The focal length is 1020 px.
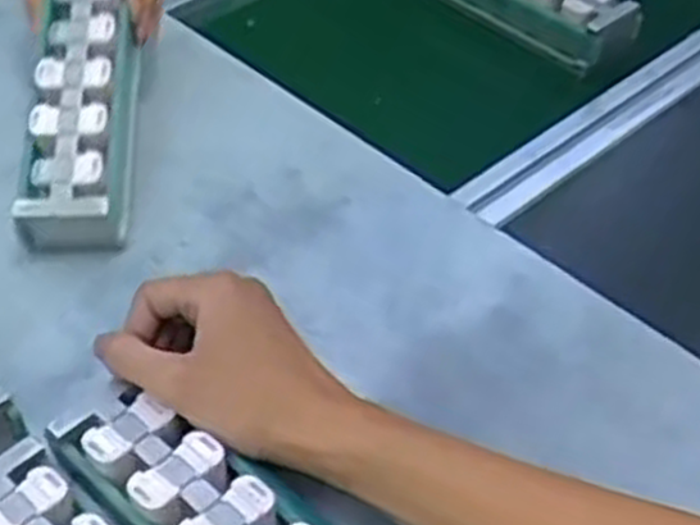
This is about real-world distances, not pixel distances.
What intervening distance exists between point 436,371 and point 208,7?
2.014 feet

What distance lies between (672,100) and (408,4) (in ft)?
0.885

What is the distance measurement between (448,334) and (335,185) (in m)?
0.145

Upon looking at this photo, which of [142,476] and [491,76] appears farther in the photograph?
[491,76]

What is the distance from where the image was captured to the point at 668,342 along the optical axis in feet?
1.866

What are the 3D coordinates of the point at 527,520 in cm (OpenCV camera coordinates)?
(7.6, 11.1, 43.7)

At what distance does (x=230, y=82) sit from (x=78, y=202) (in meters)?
0.198

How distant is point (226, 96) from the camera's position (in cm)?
71.0

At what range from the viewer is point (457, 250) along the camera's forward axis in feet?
2.016

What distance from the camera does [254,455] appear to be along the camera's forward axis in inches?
18.35

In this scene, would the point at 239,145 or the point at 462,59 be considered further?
the point at 462,59

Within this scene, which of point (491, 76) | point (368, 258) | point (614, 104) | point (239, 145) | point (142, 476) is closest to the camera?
point (142, 476)

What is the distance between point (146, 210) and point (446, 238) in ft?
0.602

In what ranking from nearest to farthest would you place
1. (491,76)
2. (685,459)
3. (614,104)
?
(685,459)
(614,104)
(491,76)

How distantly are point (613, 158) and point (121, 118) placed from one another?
1.142 ft

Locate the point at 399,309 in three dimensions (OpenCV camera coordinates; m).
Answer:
(0.028, 0.026, 0.573)

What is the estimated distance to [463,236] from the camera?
625mm

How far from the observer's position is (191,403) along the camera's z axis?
0.459 metres

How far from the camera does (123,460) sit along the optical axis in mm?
452

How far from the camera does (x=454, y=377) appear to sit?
0.551 m

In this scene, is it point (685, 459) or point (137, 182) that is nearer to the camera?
point (685, 459)

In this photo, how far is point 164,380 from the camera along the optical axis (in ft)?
1.508

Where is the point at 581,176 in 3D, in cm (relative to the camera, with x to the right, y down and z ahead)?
(16.1, -6.0, 72.0)
